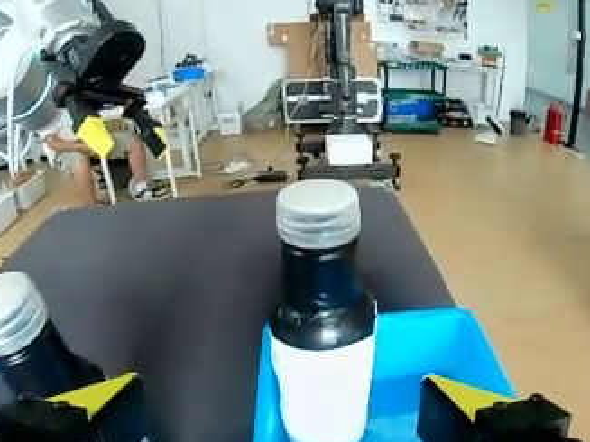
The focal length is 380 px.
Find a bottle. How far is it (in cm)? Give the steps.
Position in the image: (322, 323)
Endpoints: (273, 316), (374, 321)
Size in the image = sqrt((374 - 273)^2 + (321 - 316)^2) = 101 px
Real size ≈ 5.5 cm
Depth = focal length * real size / size in the image = 380 * 5.5 / 101 = 20.7 cm
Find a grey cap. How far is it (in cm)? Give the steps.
Position in the image: (316, 213)
Endpoints: (276, 213), (359, 213)
Size in the image = 359 - 276 = 83 px
Real size ≈ 3.9 cm
Depth = focal length * real size / size in the image = 380 * 3.9 / 83 = 17.9 cm
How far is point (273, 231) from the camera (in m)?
0.563
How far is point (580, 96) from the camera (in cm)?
290.5
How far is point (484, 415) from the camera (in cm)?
7.2
